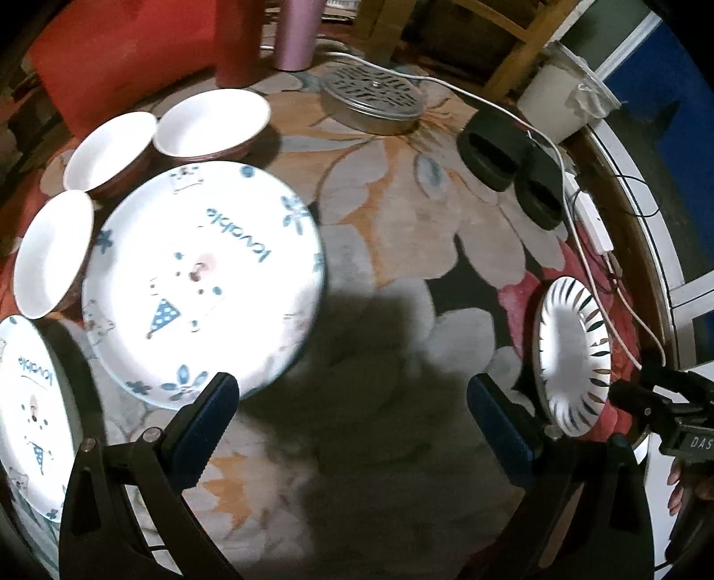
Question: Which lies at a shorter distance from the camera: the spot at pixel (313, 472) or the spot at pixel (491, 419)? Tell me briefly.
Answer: The nearer one is the spot at pixel (491, 419).

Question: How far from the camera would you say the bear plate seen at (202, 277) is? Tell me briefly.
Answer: Its depth is about 18.4 cm.

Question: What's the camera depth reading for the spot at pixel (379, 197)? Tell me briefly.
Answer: It's about 25.8 cm away.

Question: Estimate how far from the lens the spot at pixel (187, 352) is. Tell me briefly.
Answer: About 16.5 cm.

